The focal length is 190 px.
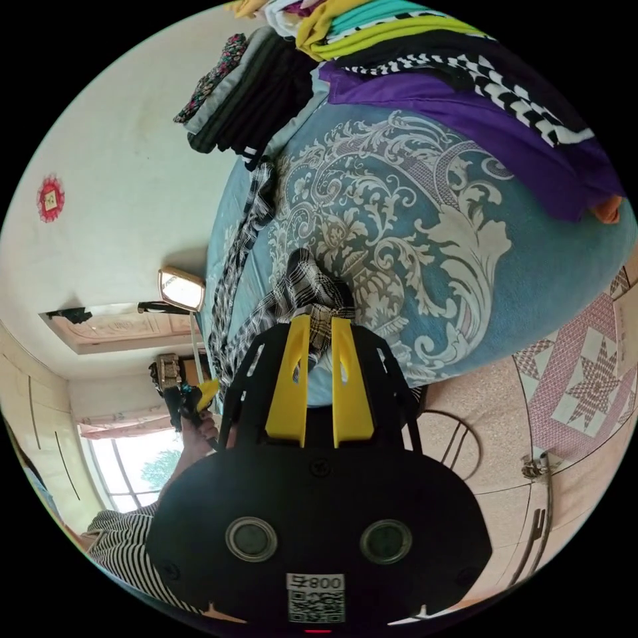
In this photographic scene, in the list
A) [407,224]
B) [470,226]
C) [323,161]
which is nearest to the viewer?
[470,226]

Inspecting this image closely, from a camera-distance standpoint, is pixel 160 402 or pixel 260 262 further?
pixel 160 402

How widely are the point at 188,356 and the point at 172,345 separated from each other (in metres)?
0.434

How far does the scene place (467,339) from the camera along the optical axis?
0.123 metres

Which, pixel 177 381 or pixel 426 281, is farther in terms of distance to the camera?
pixel 177 381

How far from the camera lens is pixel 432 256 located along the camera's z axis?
0.438ft

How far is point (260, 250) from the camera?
392mm

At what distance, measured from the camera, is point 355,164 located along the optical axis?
7.05 inches

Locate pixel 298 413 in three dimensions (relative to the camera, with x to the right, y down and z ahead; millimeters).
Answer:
(-9, 34, 66)

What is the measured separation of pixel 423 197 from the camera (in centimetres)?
12.9

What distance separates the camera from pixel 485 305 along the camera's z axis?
0.350ft

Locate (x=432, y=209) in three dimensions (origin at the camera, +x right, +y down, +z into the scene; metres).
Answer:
(0.095, -0.098, 0.125)

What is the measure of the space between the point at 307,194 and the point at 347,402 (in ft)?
0.976

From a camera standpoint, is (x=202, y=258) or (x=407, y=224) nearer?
(x=407, y=224)

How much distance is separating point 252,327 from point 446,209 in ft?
1.354

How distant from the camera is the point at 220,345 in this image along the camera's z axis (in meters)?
0.745

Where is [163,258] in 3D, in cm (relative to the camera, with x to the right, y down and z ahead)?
(-94.3, -39.1, 84.2)

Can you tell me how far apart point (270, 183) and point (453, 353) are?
0.416 m

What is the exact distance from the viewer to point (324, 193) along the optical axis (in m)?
0.223

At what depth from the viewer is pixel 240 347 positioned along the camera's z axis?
1.725 feet

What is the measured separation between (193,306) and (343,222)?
1.365 metres

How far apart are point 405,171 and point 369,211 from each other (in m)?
0.057

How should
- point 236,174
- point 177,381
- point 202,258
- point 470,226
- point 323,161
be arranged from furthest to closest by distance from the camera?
1. point 177,381
2. point 202,258
3. point 236,174
4. point 323,161
5. point 470,226
